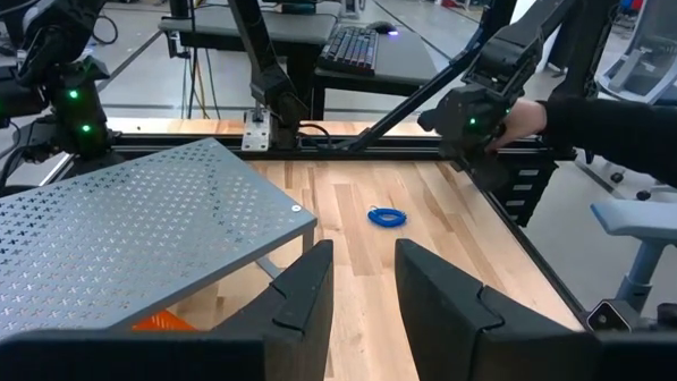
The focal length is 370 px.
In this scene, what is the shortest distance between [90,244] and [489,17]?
627mm

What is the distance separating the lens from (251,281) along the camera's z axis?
1.509 feet

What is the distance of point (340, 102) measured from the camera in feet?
8.801

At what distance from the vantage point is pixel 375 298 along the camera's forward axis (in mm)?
454

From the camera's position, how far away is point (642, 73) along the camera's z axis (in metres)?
2.118

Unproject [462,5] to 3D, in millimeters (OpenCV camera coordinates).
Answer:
(1683, -2526, 4979)

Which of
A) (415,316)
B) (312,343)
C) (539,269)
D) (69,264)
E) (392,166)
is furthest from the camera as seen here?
(392,166)

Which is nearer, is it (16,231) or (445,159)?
(16,231)

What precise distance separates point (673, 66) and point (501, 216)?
82.51 inches

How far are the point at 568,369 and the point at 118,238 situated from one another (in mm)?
357

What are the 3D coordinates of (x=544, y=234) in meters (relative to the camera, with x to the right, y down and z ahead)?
(1.008, 0.213, 1.801)

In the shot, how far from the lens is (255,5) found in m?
0.553

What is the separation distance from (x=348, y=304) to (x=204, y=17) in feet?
3.110

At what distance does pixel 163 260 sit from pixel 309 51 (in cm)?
77.6

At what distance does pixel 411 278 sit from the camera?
9.1 cm

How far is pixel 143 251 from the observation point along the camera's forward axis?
1.019 feet

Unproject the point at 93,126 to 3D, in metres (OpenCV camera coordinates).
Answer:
(-0.339, -0.089, 0.499)

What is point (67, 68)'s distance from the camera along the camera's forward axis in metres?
0.448

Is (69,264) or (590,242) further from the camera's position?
(590,242)

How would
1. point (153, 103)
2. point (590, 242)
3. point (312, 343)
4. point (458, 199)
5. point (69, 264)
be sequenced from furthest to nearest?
1. point (153, 103)
2. point (590, 242)
3. point (458, 199)
4. point (69, 264)
5. point (312, 343)

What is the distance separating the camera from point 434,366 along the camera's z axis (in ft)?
0.257

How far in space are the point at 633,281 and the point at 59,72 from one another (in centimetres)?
111.1
